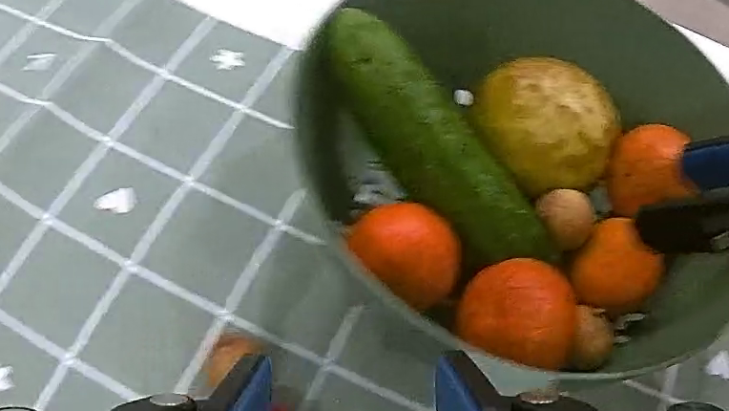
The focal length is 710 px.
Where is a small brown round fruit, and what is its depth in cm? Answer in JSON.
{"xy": [568, 214], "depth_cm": 28.7}
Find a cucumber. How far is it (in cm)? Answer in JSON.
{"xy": [414, 124], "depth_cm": 26.8}
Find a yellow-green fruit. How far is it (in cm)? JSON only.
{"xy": [547, 119], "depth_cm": 29.1}
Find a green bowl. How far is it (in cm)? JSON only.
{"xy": [468, 16], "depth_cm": 32.4}
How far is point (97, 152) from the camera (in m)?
0.33
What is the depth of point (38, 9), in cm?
37.8
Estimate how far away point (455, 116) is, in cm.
27.5
